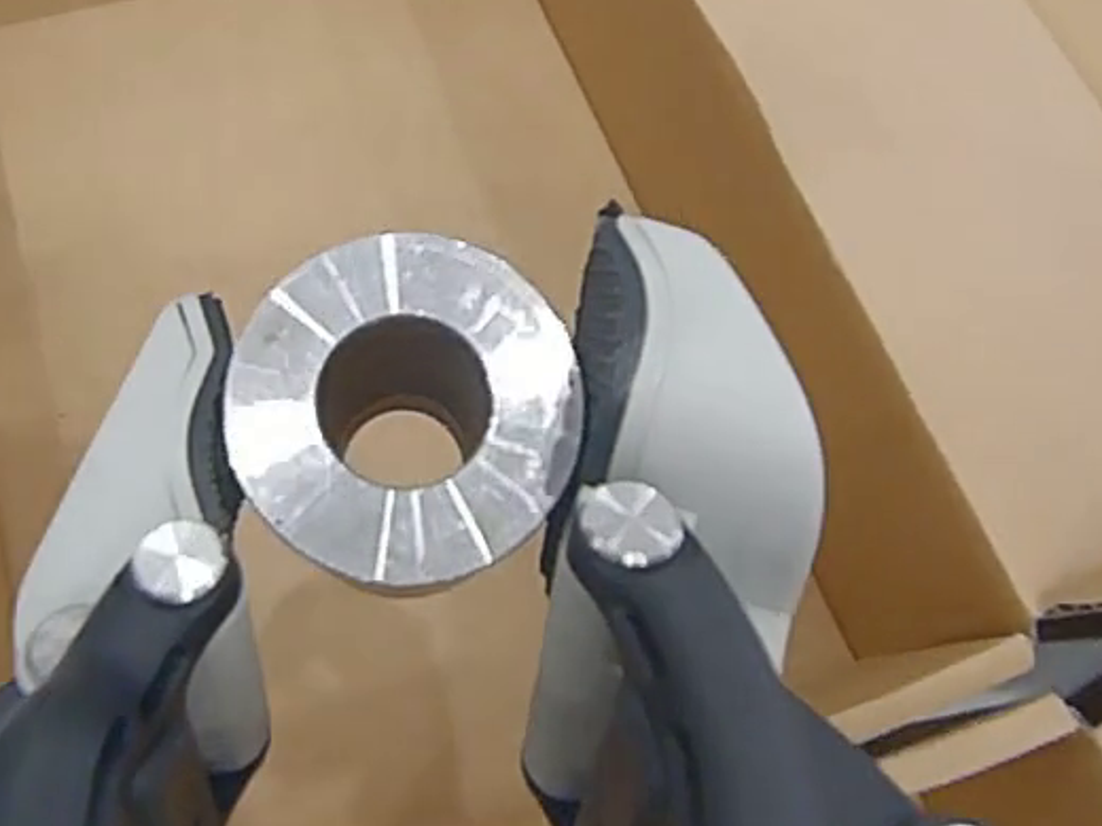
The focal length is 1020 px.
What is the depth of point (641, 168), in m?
0.31
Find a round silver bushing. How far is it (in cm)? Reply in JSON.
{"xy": [403, 308], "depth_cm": 11.5}
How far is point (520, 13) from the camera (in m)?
0.35
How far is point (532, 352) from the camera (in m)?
0.11
